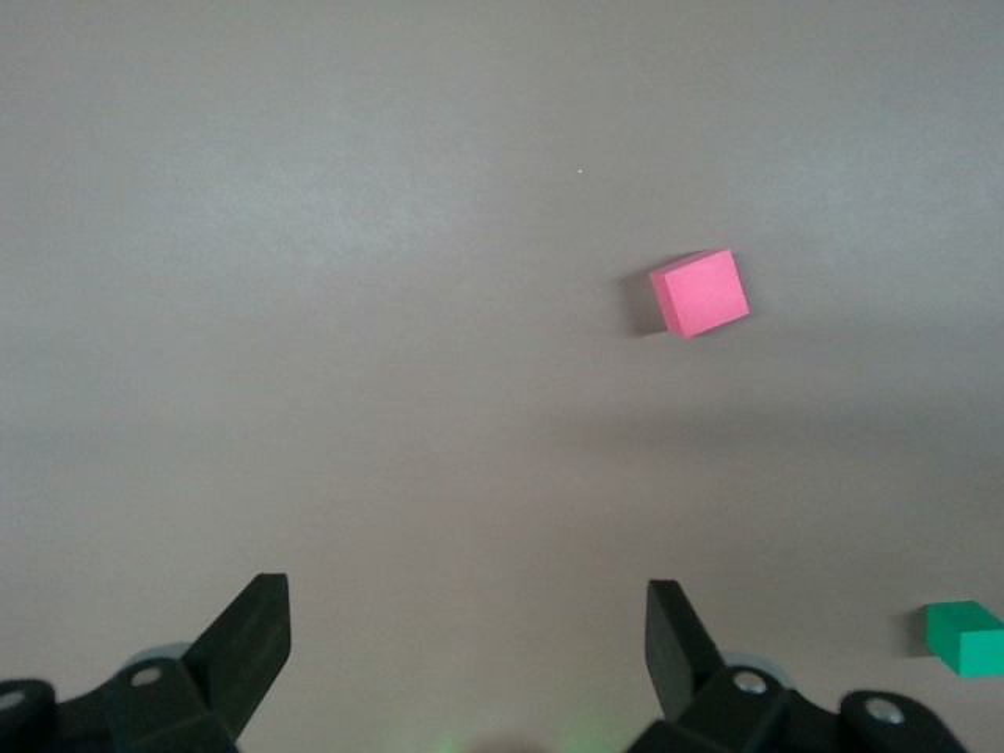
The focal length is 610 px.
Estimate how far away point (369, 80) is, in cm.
54.6
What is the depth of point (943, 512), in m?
0.614
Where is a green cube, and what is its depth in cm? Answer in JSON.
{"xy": [963, 631], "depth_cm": 59.2}
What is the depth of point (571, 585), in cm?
63.8
